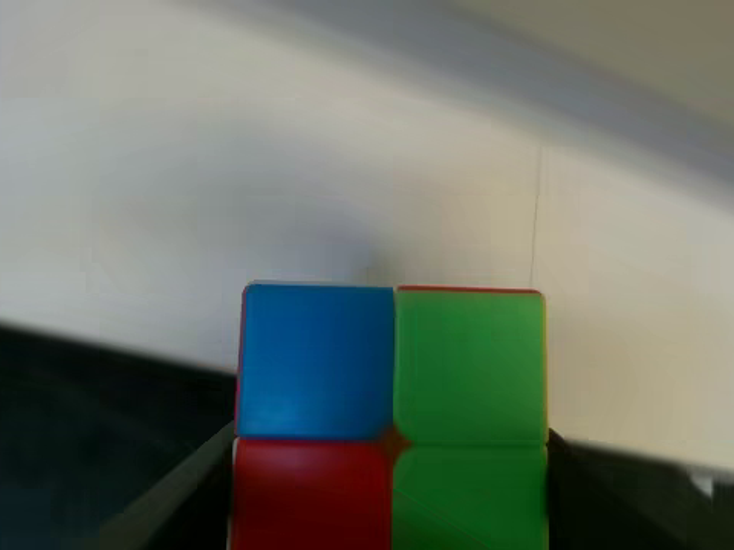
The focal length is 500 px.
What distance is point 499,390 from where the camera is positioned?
78mm

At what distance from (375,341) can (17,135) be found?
164mm

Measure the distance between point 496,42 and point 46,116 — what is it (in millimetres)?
203

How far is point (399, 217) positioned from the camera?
0.21 metres

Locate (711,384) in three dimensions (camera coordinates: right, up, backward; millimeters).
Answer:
(168, -53, -233)

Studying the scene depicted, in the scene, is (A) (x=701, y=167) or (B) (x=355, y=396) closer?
(B) (x=355, y=396)

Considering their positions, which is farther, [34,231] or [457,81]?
[457,81]

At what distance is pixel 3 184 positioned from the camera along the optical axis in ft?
0.56

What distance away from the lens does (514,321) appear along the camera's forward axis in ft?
0.26

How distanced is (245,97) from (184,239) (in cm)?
6.6

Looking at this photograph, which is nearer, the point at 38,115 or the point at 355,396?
the point at 355,396

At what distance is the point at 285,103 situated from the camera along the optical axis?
20.9cm

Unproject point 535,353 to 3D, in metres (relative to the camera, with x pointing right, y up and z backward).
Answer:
(0.027, -0.013, -0.079)

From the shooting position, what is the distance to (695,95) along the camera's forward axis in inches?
10.68

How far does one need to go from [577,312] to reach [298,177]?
136 millimetres

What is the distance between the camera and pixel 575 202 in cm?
24.1

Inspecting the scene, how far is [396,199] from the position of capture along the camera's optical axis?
0.692 ft
